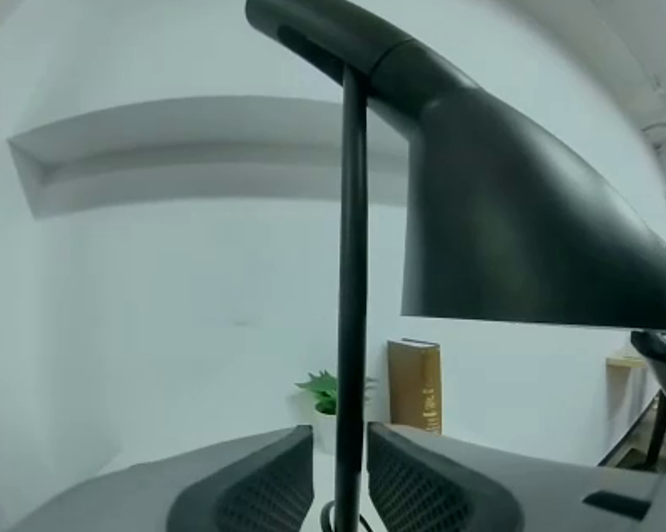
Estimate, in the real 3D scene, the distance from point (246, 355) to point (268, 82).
57.2 centimetres

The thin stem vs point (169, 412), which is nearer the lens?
The thin stem

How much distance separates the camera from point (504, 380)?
65.8 centimetres

